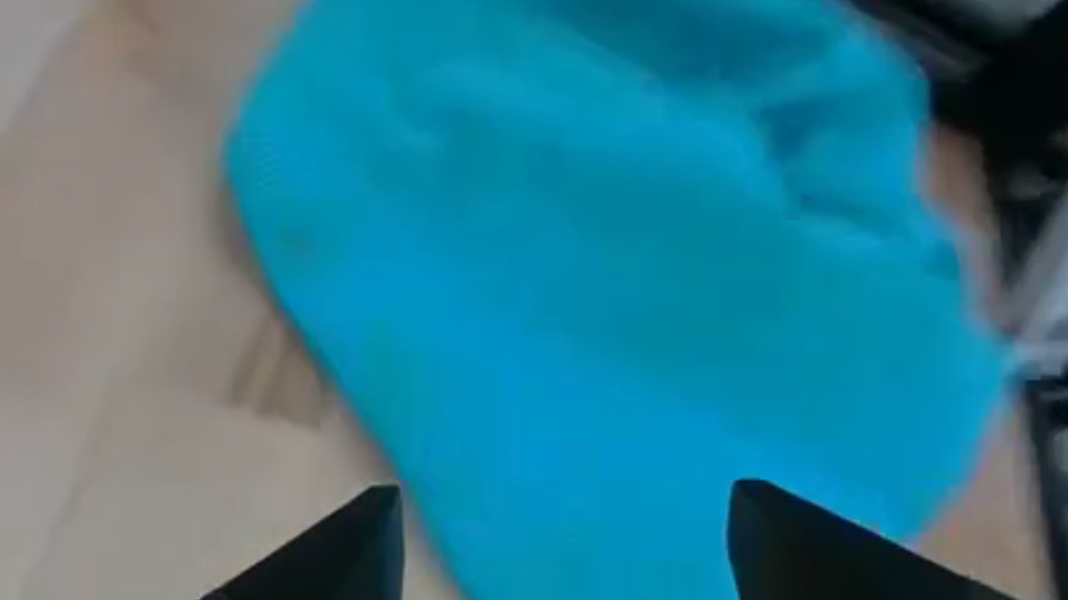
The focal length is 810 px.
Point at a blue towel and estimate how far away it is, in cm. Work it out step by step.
Position in the image: (644, 296)
Edges: (306, 5), (896, 538)
Span in the image = sqrt((896 - 306)^2 + (538 - 5)^2) = 795 px
Actual span: about 21.6 cm
Distance from the camera = focal length * actual span / span in the image = 810 * 21.6 / 795 = 22.0 cm
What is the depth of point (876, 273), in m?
0.222
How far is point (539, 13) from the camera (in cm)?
23.3
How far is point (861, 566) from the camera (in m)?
0.078
